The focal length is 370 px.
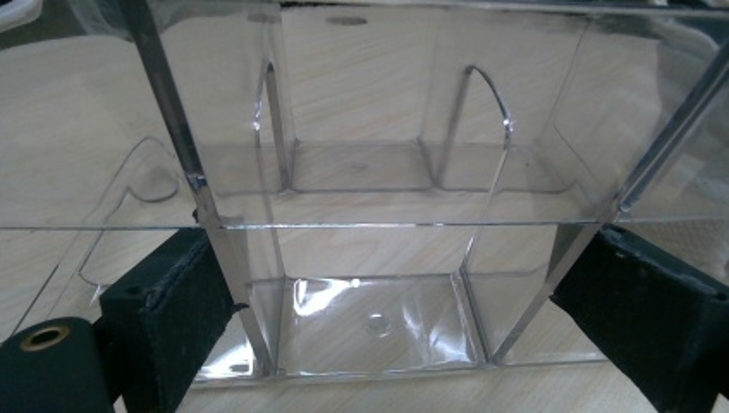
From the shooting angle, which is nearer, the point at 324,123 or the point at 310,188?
the point at 310,188

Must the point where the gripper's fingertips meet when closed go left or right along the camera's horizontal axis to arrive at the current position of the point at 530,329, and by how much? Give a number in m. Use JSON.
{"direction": "right", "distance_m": 0.054}

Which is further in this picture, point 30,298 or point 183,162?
point 30,298

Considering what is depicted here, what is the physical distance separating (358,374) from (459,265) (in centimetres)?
6.8

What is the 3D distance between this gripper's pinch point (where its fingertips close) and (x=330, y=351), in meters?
0.059

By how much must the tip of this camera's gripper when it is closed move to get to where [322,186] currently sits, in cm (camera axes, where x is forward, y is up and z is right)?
(9.3, 1.7, -3.3)

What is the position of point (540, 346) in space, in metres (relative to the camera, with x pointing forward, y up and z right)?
(0.142, -0.054, 0.068)

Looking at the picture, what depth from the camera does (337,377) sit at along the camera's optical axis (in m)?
0.131

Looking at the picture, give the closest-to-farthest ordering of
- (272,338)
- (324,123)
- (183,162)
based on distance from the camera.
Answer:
(183,162) < (272,338) < (324,123)

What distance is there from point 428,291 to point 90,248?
0.154 m

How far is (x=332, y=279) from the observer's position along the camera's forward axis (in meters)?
0.162

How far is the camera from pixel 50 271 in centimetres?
15.9

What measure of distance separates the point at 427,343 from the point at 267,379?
60 millimetres

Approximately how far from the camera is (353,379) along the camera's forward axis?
0.131 metres

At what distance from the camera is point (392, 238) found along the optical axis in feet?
0.593

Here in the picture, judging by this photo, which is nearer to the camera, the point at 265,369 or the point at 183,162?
the point at 183,162

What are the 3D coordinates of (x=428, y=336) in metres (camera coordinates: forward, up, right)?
(0.144, -0.051, 0.026)

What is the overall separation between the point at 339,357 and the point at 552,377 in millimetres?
78

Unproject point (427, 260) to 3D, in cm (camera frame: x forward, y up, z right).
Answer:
(17.2, -2.5, 3.0)

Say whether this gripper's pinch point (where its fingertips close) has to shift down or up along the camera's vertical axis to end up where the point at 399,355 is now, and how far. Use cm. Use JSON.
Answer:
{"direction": "down", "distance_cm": 4.9}

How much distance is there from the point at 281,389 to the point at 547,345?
101mm

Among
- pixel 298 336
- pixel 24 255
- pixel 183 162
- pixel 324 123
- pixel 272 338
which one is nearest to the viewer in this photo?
pixel 183 162

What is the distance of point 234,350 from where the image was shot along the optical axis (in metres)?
0.127

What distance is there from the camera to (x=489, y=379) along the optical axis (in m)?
0.133

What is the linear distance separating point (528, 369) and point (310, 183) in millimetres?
136

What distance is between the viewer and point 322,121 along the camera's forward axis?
0.844 ft

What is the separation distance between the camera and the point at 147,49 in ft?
0.156
